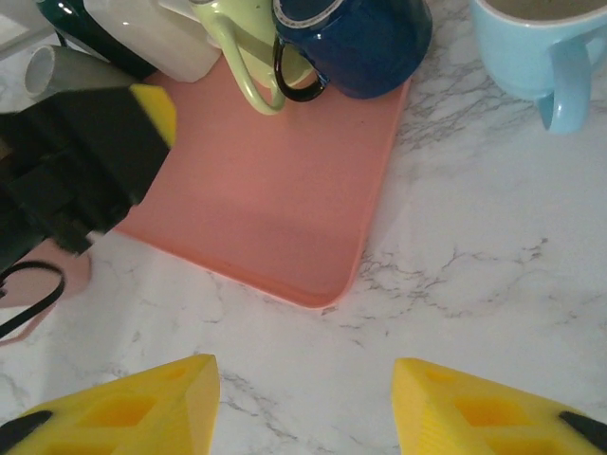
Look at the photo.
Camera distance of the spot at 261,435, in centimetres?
Roughly 31.1cm.
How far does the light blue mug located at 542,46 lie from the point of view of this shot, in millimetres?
I'd say 171mm.
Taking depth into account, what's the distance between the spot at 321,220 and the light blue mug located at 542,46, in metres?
Approximately 0.183m.
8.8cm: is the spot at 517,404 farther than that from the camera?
no
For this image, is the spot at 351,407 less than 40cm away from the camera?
yes
